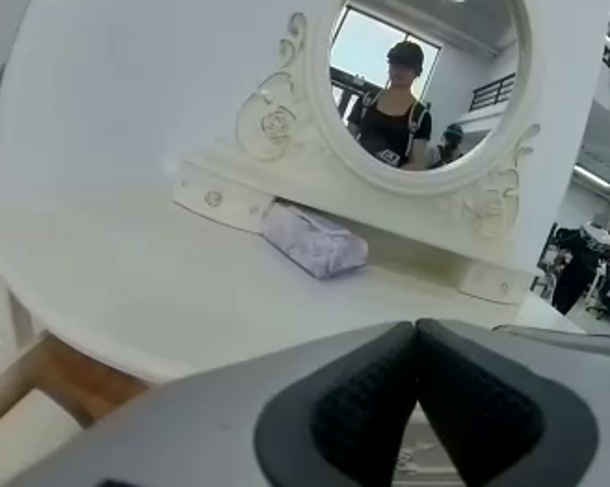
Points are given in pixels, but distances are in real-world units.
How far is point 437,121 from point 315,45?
31.1 cm

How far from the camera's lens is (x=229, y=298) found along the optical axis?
33.5cm

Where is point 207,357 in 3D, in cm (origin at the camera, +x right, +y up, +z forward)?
(-8.3, -9.5, 24.5)

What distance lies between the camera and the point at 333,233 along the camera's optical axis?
1.414 ft

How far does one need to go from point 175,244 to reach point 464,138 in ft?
1.91

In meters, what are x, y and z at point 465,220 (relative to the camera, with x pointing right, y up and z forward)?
(0.350, 0.041, 0.552)

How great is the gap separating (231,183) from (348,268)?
233 mm

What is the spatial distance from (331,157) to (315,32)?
257 millimetres

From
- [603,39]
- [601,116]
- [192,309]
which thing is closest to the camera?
[192,309]

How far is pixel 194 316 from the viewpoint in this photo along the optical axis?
0.948 ft

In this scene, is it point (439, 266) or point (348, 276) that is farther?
point (439, 266)

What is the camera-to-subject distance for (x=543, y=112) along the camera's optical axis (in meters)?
0.45

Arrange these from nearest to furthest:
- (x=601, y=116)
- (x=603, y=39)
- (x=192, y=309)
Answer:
(x=192, y=309), (x=603, y=39), (x=601, y=116)

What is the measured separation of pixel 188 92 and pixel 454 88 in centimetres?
57.9

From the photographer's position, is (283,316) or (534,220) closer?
(283,316)

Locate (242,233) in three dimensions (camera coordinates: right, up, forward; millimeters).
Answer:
(-103, 16, 495)

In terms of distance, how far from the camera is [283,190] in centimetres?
48.3

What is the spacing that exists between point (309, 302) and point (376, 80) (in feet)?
1.50

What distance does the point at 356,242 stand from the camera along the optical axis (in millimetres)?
450

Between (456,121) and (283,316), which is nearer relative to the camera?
(283,316)

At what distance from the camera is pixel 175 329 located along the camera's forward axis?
264 millimetres

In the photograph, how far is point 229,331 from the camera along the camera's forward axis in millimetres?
287

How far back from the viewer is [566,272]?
2.74 metres
